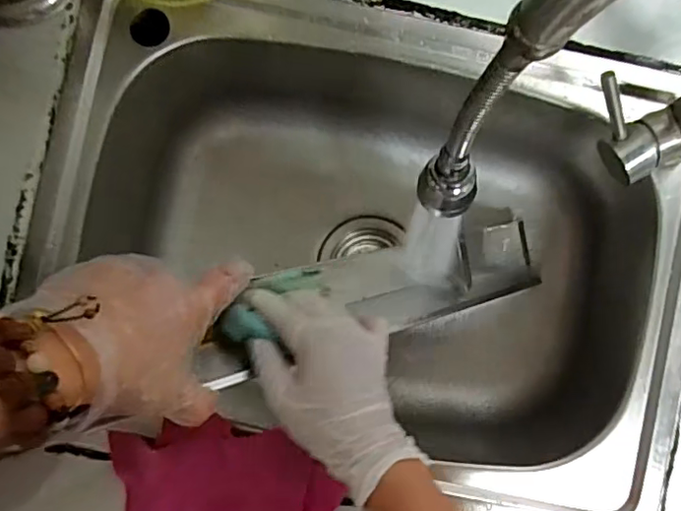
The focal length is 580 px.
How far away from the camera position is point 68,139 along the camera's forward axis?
481 mm

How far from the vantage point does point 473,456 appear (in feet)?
1.826

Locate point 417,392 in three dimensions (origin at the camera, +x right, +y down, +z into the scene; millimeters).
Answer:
(83, 145, 600)

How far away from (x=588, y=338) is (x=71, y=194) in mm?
476

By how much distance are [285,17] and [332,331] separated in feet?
0.851

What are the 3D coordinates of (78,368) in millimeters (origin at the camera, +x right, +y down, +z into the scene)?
(-132, 58, 303)

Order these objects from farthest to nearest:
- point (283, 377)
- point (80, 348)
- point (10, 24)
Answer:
point (10, 24), point (283, 377), point (80, 348)

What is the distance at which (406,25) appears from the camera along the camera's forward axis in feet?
1.557

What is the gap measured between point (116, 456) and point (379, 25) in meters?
0.393

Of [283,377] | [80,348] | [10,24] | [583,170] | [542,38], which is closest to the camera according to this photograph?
[542,38]

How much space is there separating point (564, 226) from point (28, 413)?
0.490 m

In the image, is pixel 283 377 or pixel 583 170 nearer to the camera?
pixel 283 377

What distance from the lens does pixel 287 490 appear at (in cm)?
44.5

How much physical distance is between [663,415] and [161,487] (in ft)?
1.303

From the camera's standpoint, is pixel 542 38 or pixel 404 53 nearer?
pixel 542 38

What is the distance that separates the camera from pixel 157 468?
43.8 cm

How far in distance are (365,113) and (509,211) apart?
18.2 centimetres

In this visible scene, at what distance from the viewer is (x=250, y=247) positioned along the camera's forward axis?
0.646 meters

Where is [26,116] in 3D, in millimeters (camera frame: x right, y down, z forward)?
(-274, -120, 542)

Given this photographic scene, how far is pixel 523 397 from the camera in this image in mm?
564

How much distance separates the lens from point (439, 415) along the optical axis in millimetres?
586

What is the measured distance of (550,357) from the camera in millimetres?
562

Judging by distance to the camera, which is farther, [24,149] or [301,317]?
[24,149]
